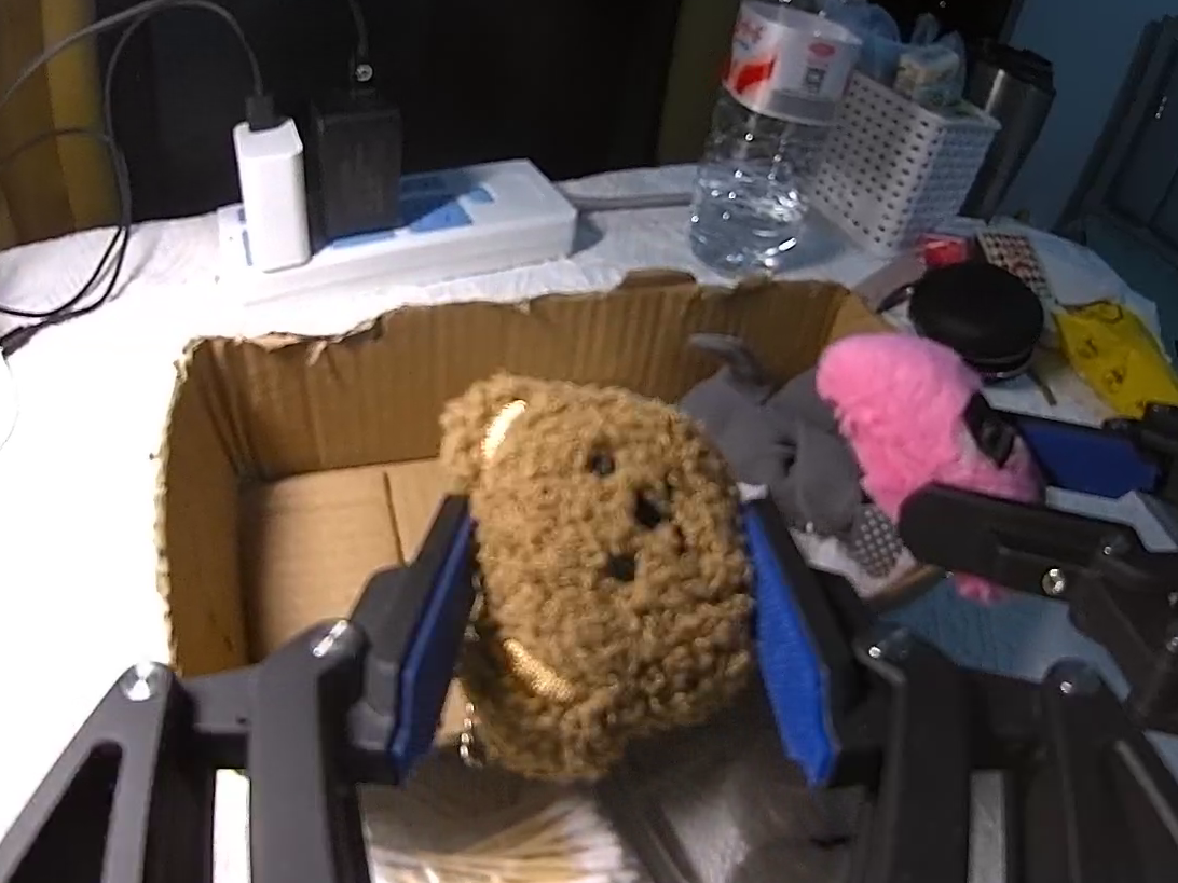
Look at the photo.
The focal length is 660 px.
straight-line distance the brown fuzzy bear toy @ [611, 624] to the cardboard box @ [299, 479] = 169 millimetres
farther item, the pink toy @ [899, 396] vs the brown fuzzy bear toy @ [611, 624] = the pink toy
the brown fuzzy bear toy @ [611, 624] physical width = 43 millimetres
